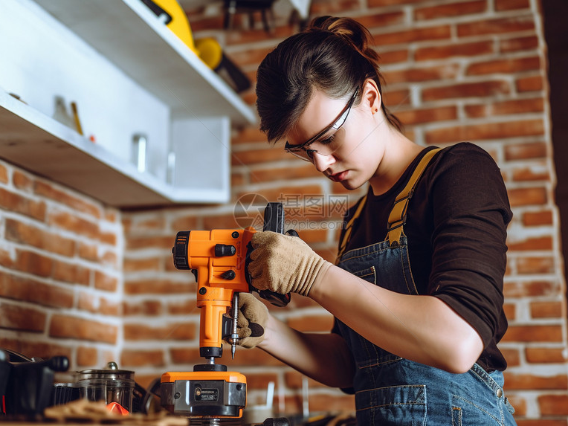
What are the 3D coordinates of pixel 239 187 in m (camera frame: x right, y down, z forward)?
(-0.16, -0.09, 2.13)

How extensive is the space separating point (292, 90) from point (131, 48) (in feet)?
2.48

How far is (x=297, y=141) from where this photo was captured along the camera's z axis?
4.13 ft

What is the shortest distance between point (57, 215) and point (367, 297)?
3.62ft

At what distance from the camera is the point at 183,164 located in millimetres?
2139

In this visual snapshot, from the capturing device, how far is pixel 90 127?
1741 millimetres

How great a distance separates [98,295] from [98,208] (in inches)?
11.5

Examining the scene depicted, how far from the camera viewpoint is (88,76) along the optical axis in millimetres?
1746

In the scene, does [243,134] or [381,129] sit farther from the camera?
[243,134]

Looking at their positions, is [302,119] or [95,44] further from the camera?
[95,44]

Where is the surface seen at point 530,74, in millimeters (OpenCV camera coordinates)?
(790, -443, 1891)

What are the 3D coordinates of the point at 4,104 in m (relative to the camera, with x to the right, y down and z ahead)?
(-0.57, -0.22, 1.22)

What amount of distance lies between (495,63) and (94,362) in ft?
5.31

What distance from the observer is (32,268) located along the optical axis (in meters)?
1.62

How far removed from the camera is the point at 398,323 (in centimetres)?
99

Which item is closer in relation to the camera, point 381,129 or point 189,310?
point 381,129

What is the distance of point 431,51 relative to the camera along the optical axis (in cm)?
200

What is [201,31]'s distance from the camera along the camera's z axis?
2.26 meters

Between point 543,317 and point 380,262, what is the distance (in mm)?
793

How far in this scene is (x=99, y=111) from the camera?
180 centimetres

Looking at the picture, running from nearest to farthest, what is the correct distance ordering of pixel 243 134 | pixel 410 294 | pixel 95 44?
1. pixel 410 294
2. pixel 95 44
3. pixel 243 134

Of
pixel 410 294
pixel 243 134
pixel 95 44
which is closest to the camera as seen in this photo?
pixel 410 294

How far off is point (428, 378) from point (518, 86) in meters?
1.15
